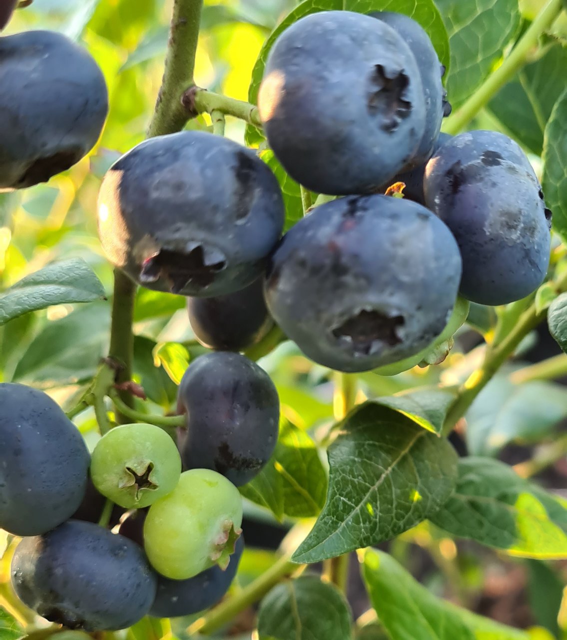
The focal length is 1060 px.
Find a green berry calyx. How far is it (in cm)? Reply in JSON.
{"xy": [225, 544], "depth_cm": 10.1}
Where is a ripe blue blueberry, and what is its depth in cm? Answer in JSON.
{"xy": [363, 281], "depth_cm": 7.9}
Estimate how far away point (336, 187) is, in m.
0.083
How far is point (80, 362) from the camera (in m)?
0.142
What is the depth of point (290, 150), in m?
0.082
